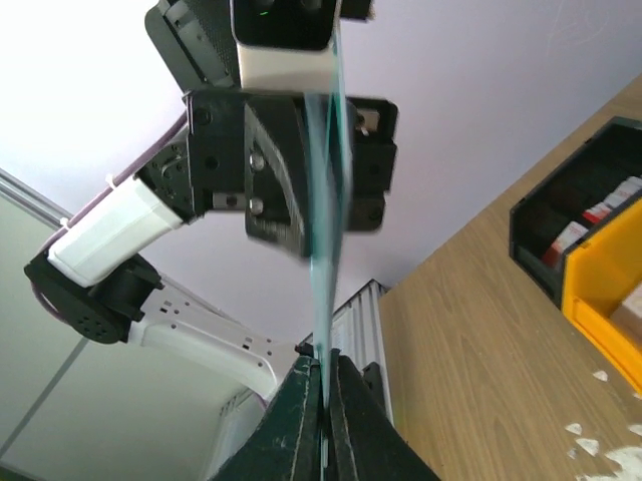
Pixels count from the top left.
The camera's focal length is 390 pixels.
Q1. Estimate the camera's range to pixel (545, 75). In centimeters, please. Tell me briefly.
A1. Around 58.6 cm.

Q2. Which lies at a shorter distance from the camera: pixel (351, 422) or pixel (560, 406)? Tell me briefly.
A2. Pixel (351, 422) is the nearer one.

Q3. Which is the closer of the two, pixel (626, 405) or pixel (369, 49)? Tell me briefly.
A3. Pixel (626, 405) is closer.

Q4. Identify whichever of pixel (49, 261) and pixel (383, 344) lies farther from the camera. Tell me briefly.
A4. I think pixel (383, 344).

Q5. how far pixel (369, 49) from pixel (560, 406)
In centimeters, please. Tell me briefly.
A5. My estimate is 51.3 cm.

